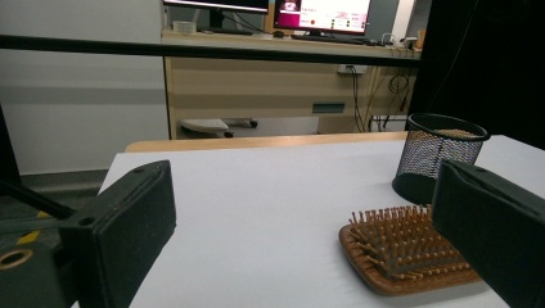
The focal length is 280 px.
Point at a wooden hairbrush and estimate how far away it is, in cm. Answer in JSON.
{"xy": [408, 261], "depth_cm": 23.0}
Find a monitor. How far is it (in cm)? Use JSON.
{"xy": [319, 17], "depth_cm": 173.8}
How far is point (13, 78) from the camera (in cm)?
114.2
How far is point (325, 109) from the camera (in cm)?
168.3
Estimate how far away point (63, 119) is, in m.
1.26
